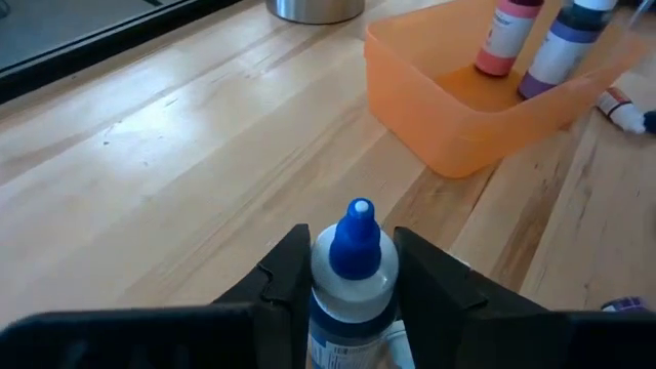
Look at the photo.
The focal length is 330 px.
(1) What's the z-distance of the box at (451, 128) from the camera?
a: 21 cm
b: 10 cm
Solution: a
(2) farther from camera: the spot at (478, 127) than the blue-tipped food coloring bottle at (353, 269)?
a: Yes
b: No
Solution: a
(3) In this picture, how far from the camera is the spot at (334, 303)?
a: 14 cm
b: 6 cm
c: 9 cm
Solution: c
(4) If I'm looking through this camera, how far away is the spot at (235, 89)?
a: 119 cm
b: 33 cm
c: 223 cm
d: 63 cm
Solution: b
(5) If I'm looking through this camera, how far away is the spot at (353, 240)?
a: 1 cm
b: 2 cm
c: 4 cm
d: 8 cm
Solution: d
(6) Pick the farther one: the spot at (217, 294) or the spot at (354, 347).
a: the spot at (354, 347)
b: the spot at (217, 294)
Solution: b
